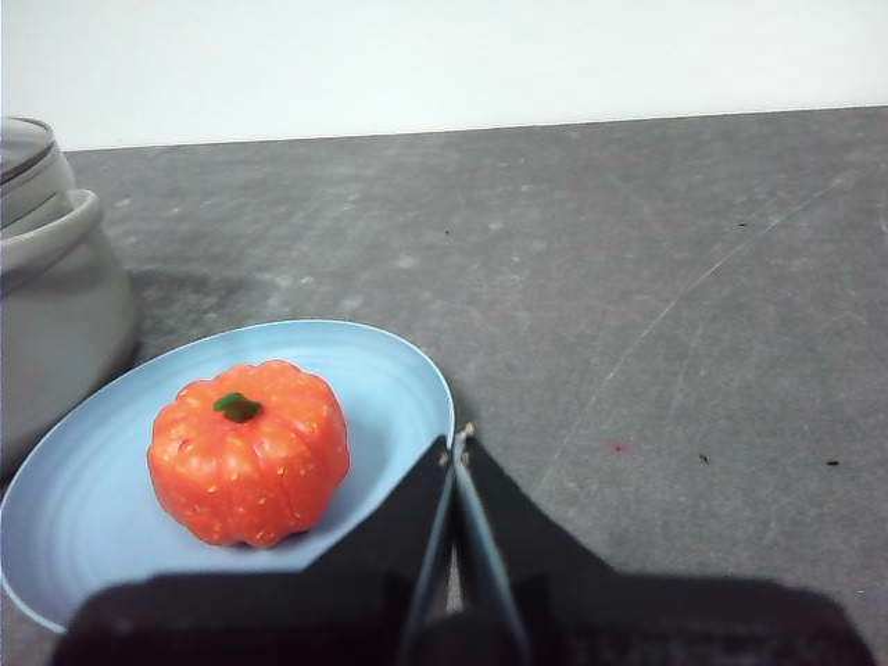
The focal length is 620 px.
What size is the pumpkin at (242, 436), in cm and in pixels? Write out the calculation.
Physical size ≈ 7.7 cm
Endpoints: (220, 374), (281, 540)
Apparent size = √((281 − 220)² + (540 − 374)²) = 177 px
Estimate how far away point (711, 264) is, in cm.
42.0
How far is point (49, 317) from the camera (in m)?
0.299
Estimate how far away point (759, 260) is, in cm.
41.6
